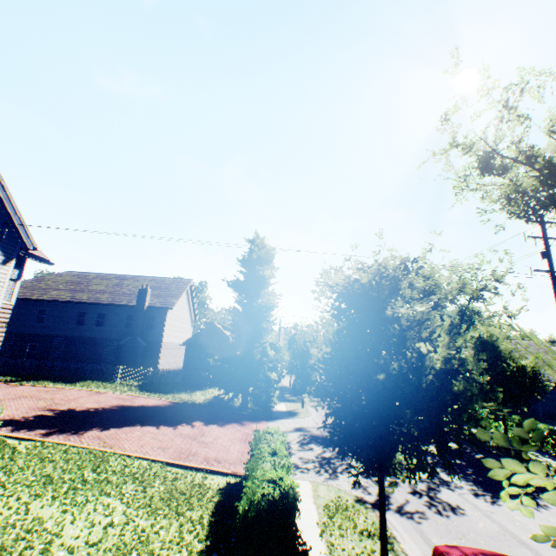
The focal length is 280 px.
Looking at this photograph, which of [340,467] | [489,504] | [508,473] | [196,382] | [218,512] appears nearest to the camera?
[508,473]

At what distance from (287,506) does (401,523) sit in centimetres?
531

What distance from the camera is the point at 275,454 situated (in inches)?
342

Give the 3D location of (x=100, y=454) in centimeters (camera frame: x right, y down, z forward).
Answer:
(-627, 624, 981)

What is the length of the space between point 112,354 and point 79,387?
741cm

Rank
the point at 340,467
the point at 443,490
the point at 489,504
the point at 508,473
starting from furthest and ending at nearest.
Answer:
the point at 340,467 > the point at 443,490 > the point at 489,504 > the point at 508,473

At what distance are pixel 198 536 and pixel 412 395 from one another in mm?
6211

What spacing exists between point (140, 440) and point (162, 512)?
548 centimetres

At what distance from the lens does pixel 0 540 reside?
5.61 meters

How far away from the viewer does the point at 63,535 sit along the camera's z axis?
6.00 meters

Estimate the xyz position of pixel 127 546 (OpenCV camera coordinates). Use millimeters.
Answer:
(-3272, 5837, 6035)

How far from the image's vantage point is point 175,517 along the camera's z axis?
24.0ft

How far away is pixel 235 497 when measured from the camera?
29.2 feet

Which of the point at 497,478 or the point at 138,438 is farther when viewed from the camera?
the point at 138,438

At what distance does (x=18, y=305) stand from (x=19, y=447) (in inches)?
1045

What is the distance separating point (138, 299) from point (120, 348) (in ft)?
16.9

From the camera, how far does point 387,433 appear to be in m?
5.98

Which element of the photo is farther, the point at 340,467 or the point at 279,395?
the point at 279,395

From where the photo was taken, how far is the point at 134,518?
23.0ft

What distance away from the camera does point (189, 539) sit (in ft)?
21.6

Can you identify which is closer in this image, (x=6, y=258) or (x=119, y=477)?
(x=119, y=477)

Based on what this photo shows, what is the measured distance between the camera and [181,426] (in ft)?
48.5

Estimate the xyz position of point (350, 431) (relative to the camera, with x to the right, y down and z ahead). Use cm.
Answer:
(160, 338, 614)
